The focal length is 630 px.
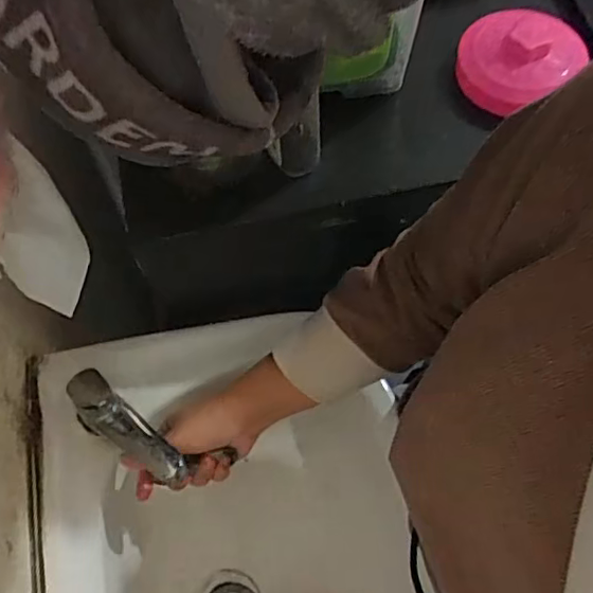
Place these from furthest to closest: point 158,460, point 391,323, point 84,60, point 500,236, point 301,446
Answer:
point 301,446, point 158,460, point 391,323, point 500,236, point 84,60

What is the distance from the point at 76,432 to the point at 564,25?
564 millimetres

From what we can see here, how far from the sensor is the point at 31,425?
0.56 metres

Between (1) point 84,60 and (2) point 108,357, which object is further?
(2) point 108,357

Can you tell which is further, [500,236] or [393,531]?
[393,531]

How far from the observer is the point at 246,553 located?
0.66m

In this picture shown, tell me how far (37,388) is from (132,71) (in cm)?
39.4

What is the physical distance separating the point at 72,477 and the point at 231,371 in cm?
17.7

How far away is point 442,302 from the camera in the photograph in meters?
0.44

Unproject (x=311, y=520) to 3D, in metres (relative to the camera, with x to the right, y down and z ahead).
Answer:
(0.017, 0.244, 0.674)

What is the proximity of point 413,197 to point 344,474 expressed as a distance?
31.1cm

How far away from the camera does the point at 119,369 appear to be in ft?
1.99

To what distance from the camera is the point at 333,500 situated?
0.67 metres

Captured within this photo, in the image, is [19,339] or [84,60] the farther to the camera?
[19,339]

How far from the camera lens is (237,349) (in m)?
0.63

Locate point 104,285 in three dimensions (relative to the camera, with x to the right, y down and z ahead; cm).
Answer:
(-17.9, -1.0, 58.2)

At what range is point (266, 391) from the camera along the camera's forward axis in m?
0.56

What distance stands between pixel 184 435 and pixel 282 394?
0.309ft

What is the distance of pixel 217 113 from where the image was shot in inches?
12.83

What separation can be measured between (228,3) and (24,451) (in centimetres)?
43.2

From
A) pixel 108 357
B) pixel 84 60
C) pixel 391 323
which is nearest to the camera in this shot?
pixel 84 60

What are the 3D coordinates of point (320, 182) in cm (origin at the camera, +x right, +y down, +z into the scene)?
(2.0, -9.7, 54.3)

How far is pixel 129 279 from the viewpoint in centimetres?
58.7
